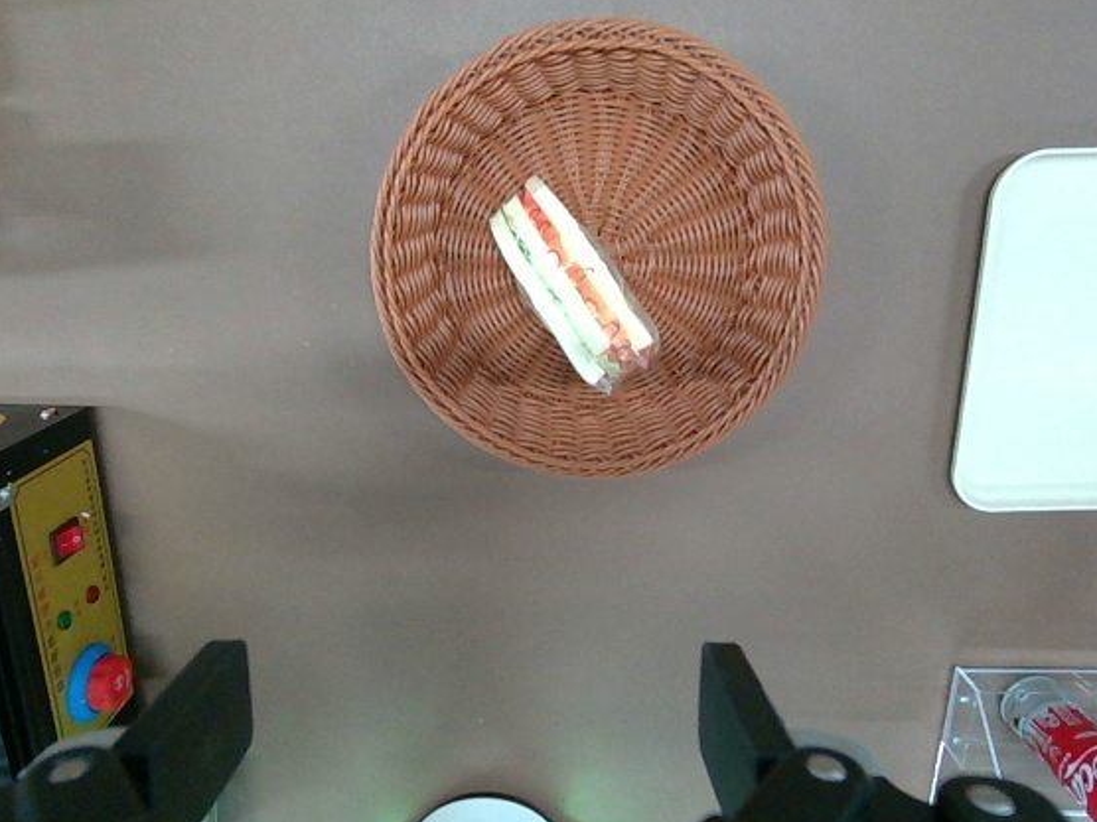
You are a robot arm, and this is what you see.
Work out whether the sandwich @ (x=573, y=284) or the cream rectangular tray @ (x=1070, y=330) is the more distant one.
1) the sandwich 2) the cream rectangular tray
2

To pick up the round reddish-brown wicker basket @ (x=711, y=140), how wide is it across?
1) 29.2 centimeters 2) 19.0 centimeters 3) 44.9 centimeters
1

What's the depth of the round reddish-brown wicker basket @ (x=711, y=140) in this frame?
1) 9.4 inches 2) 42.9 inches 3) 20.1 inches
3

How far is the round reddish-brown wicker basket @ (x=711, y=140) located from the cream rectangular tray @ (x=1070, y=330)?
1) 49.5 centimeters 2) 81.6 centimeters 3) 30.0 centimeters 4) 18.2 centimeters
3

